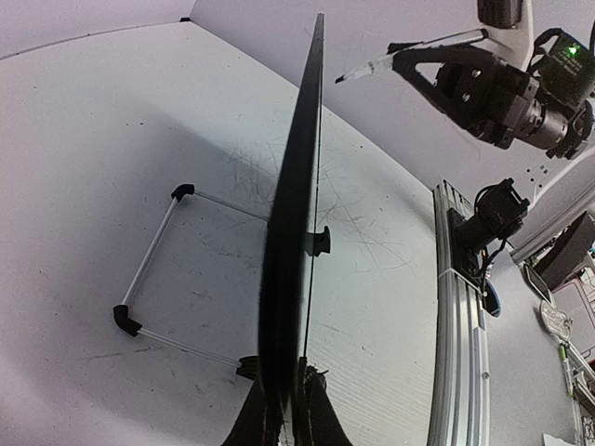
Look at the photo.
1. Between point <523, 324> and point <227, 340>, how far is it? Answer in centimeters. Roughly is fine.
Approximately 64 cm.
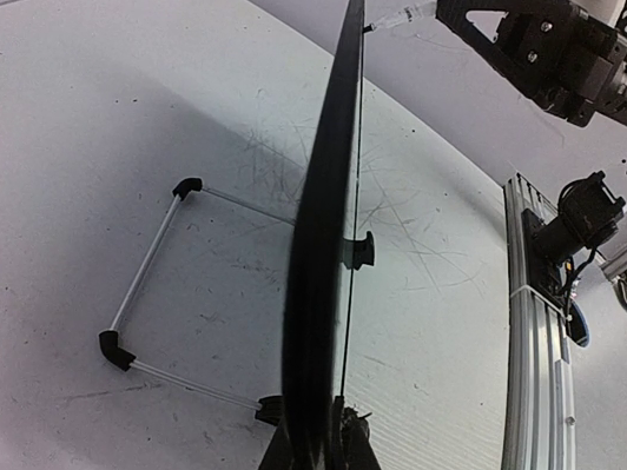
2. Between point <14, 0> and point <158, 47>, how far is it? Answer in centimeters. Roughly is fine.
Approximately 23 cm.
